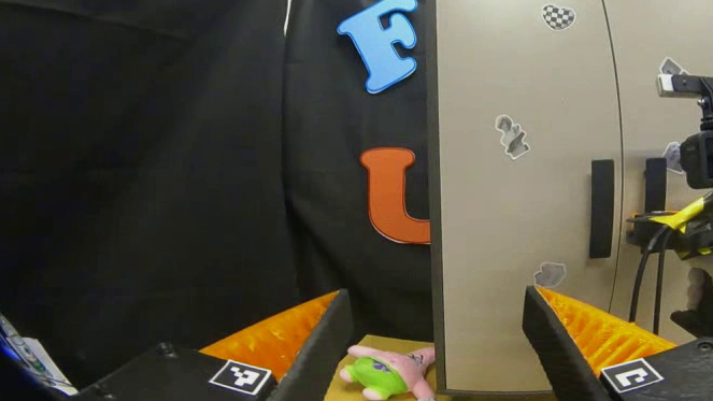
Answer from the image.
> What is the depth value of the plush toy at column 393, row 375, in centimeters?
67.6
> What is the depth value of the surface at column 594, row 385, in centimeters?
6.4
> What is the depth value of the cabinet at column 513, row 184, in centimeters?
40.9
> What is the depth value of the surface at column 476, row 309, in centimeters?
46.7
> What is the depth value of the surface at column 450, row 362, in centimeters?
50.9
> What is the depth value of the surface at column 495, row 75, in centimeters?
39.2
